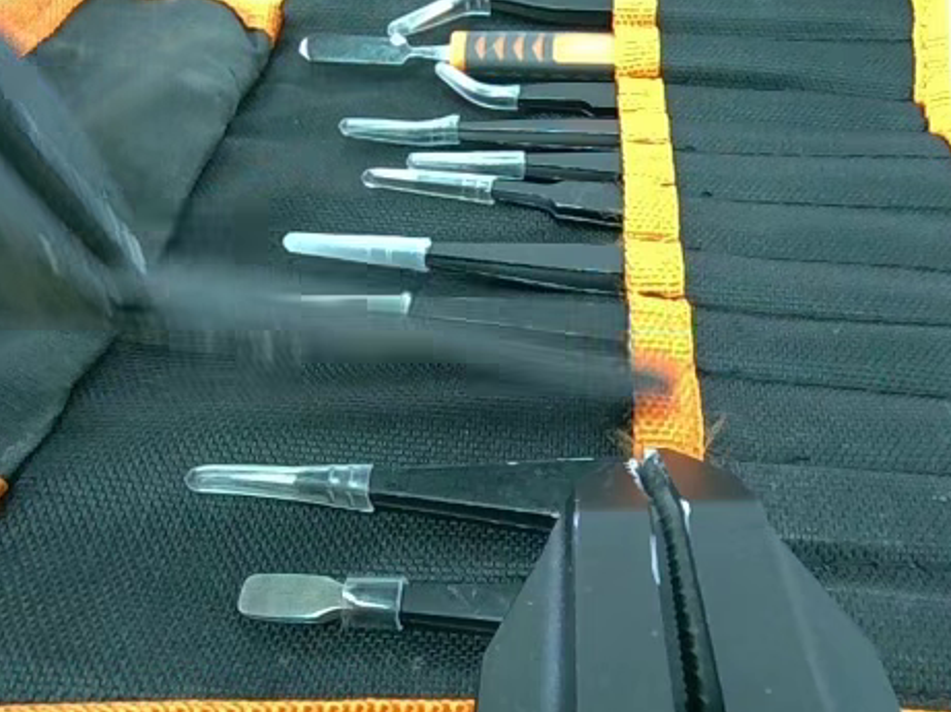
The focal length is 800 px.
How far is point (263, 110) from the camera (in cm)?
19.7
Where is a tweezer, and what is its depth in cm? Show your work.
Location: (595, 203)
Opposite edges: (364, 171), (621, 206)
Apparent size = sqrt((621 - 364)^2 + (206 - 171)^2) = 259 px
Physical size: about 5.7 cm
Distance = focal length * physical size / apparent size = 800 * 5.7 / 259 = 17.6 cm
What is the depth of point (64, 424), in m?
0.133
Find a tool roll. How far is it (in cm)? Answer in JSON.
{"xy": [869, 351], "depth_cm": 13.7}
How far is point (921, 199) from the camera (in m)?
0.167
